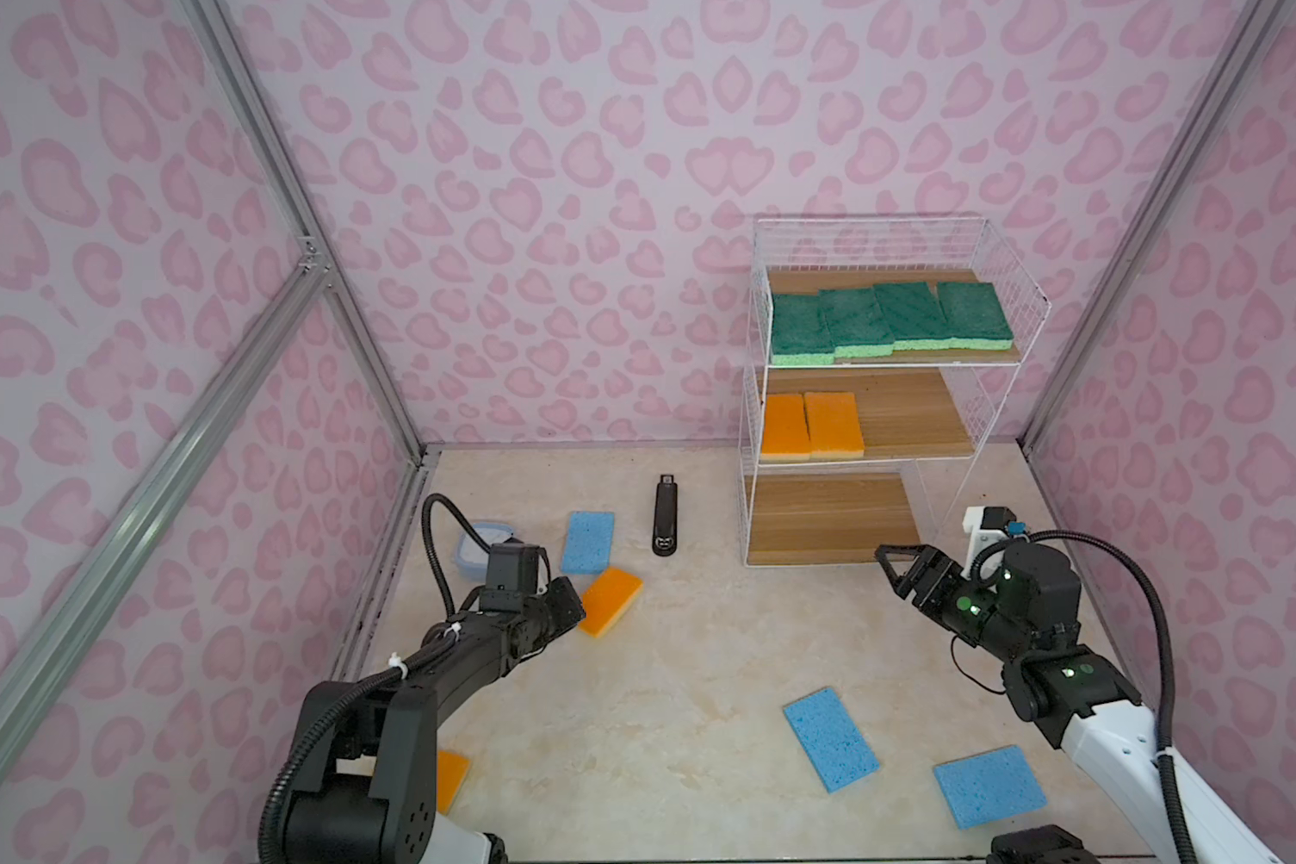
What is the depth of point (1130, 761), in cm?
50.2
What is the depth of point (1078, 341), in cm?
107.4
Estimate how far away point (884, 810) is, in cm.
82.3
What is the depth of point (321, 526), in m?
0.987
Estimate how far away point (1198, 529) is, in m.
0.879
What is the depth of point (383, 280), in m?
1.000
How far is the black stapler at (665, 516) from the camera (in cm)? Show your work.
Edges: (665, 475), (665, 558)
Physical size ≈ 14.9 cm
Size in the image = 558 - 475 = 83 px
Focal length ≈ 640 px
Distance = focal length × physical size / size in the image = 640 × 14.9 / 83 = 114.9 cm
